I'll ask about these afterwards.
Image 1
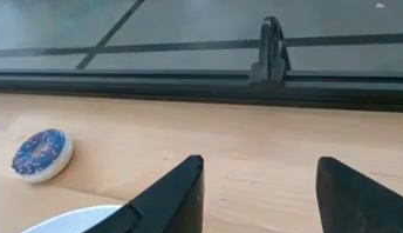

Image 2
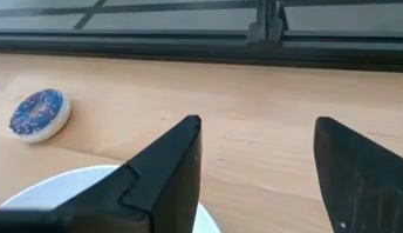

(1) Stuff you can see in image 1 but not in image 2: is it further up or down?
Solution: up
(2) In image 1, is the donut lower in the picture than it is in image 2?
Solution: yes
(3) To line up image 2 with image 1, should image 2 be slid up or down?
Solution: down
